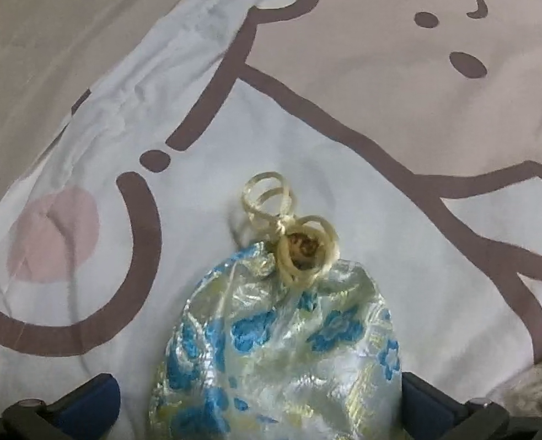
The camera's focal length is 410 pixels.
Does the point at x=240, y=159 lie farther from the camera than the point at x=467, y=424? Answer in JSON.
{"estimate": true}

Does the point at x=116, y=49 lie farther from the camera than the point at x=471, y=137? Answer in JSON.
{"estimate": true}

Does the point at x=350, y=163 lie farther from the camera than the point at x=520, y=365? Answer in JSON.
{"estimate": true}

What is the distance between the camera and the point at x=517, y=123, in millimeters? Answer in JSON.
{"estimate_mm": 197}

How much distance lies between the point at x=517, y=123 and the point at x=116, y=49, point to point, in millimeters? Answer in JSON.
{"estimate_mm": 252}

